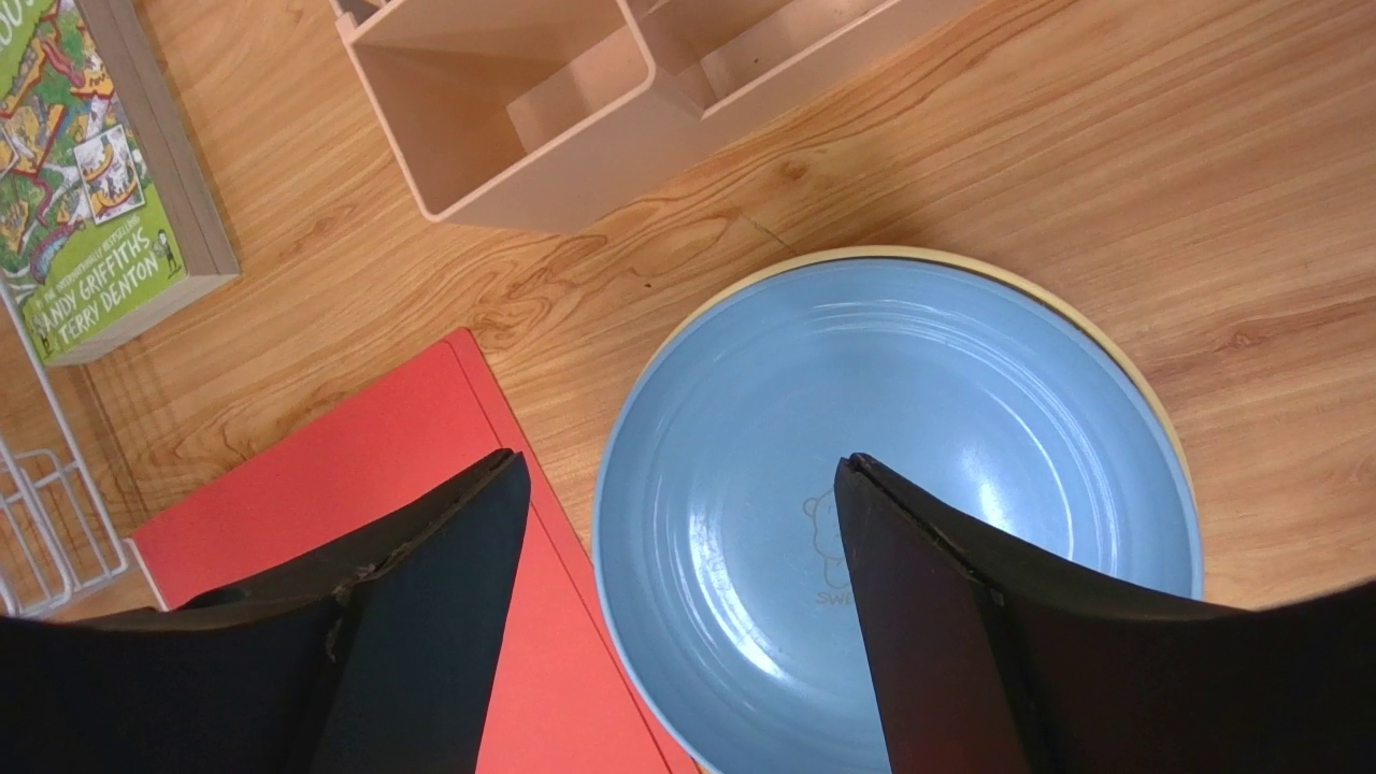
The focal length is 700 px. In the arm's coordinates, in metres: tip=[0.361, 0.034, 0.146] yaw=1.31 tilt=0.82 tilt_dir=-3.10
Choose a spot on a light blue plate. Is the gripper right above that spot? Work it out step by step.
Light blue plate: at (890, 358)
Where the gripper would land: (775, 396)
Gap right in the picture ≈ 0.041 m
Gap up in the picture ≈ 0.014 m
Picture right, in the arm's axes = (cos(yaw), sin(yaw)) = (cos(1.31), sin(1.31)) = (0.258, 0.966)
Picture up, in the arm's axes = (-sin(yaw), cos(yaw)) = (-0.966, 0.258)
Move = gap right × picture right + gap up × picture up = 0.041 × (0.258, 0.966) + 0.014 × (-0.966, 0.258) = (-0.003, 0.043) m
Goal = tip + move = (0.361, 0.034) + (-0.003, 0.043) = (0.358, 0.077) m
Length of the move = √((-0.003)² + 0.043²) = 0.043 m
Lined up (within 0.02 m)? 0.043 ≥ 0.02, so no
